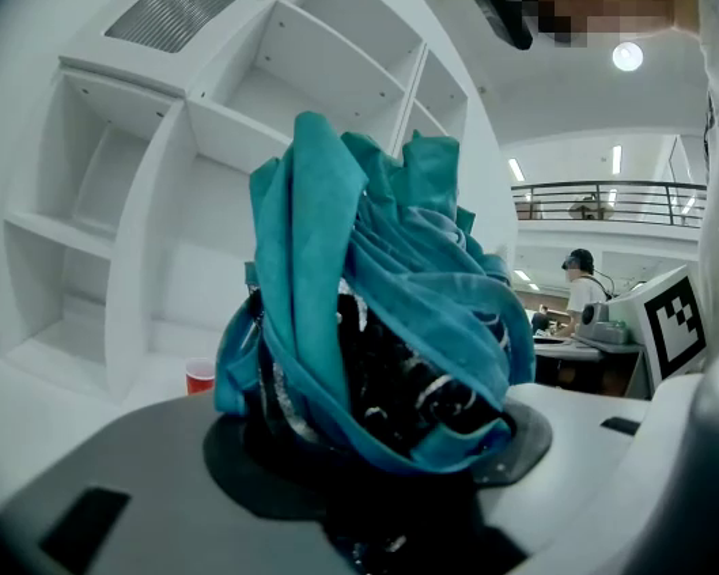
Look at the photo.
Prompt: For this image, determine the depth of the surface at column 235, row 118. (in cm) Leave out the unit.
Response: 24

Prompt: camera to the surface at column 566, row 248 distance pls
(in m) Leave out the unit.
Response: 2.35

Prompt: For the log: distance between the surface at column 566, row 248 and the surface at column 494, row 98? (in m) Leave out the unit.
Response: 3.06

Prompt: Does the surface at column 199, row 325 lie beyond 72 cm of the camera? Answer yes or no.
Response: No.

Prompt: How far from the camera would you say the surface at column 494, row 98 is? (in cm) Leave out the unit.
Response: 241

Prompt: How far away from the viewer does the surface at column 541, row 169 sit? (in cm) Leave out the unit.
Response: 260

